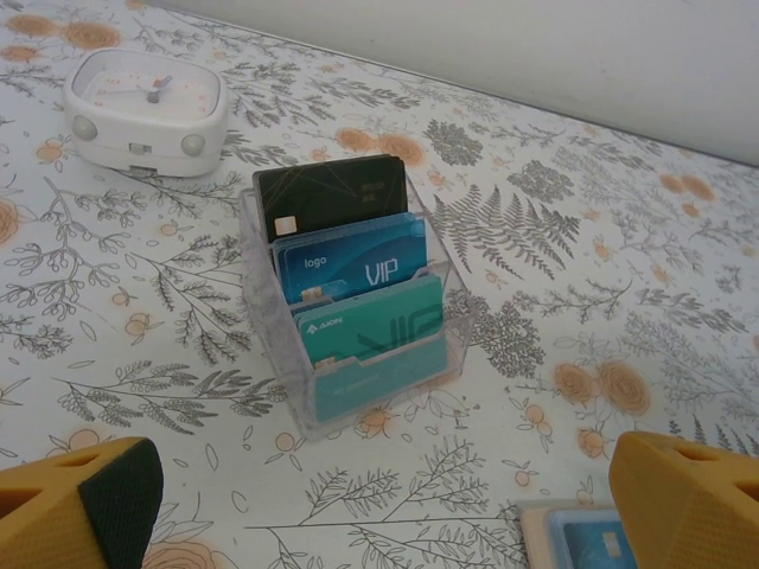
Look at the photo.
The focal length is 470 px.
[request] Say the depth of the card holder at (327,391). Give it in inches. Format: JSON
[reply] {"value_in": 8.8}
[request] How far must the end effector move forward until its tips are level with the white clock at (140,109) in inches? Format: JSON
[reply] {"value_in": 9.3}
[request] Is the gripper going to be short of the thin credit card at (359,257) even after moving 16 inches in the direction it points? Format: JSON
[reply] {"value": false}
